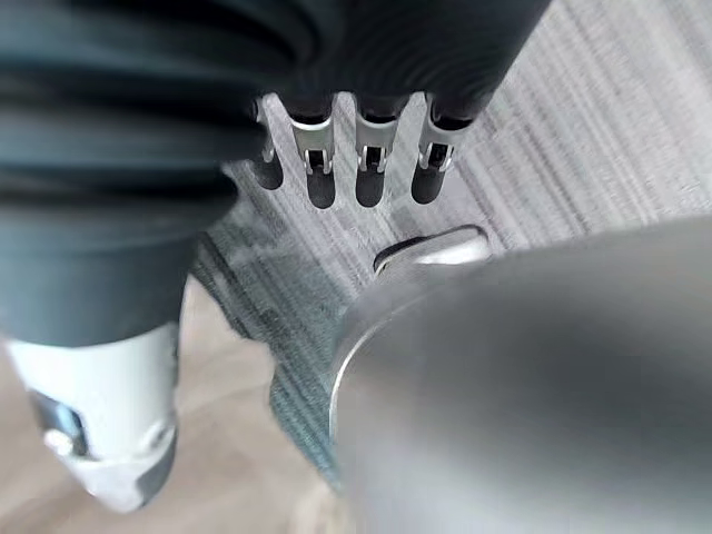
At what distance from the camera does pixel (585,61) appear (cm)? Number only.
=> 51.8
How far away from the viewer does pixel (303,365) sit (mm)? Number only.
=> 622
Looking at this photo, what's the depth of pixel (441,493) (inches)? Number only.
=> 3.4
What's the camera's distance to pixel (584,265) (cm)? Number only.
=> 10.4
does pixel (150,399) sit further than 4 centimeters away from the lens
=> Yes.
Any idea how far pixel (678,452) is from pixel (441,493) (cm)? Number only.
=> 5.1
